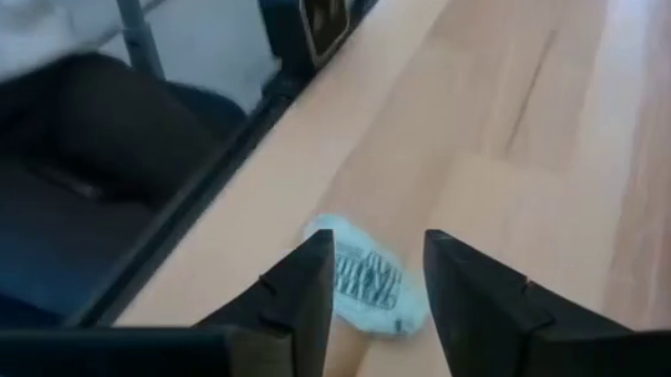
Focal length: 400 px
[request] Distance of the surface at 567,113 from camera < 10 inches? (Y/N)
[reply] Y
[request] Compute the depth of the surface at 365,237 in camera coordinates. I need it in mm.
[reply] 163 millimeters
